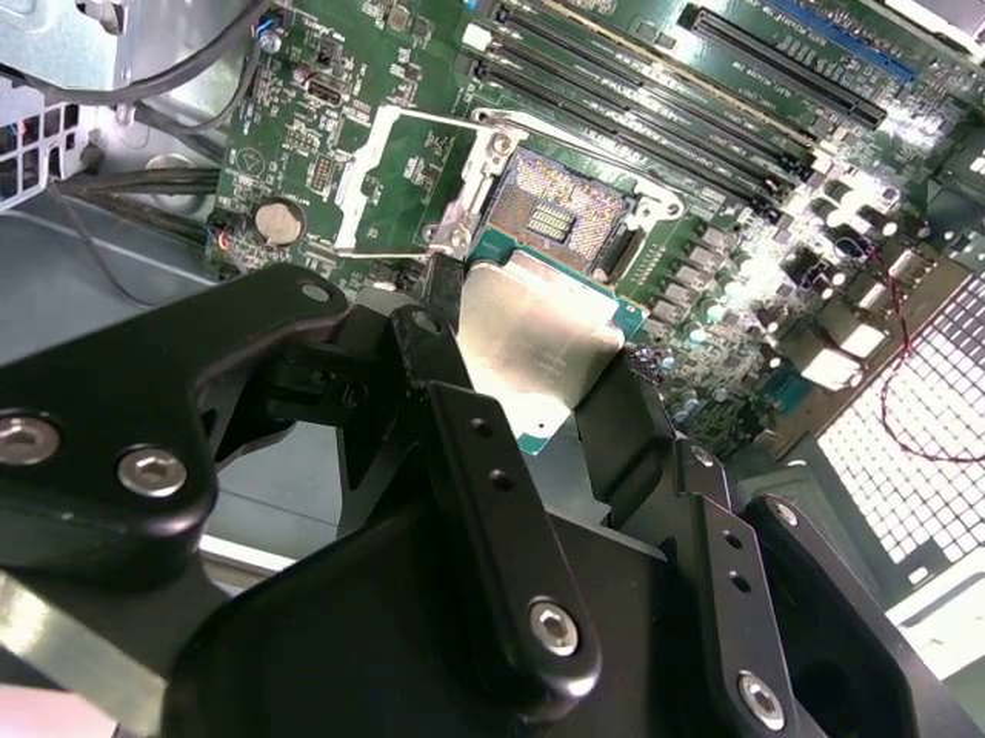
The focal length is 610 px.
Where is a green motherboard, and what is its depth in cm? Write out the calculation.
Location: (802, 123)
Opposite edges: (279, 38), (917, 272)
Size in the image = √((917 - 279)² + (272 - 38)²) = 680 px
Real size ≈ 29.1 cm
Distance from the camera = focal length × real size / size in the image = 610 × 29.1 / 680 = 26.1 cm
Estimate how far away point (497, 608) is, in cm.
6.4
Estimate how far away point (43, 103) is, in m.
0.235
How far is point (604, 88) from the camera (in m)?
0.243
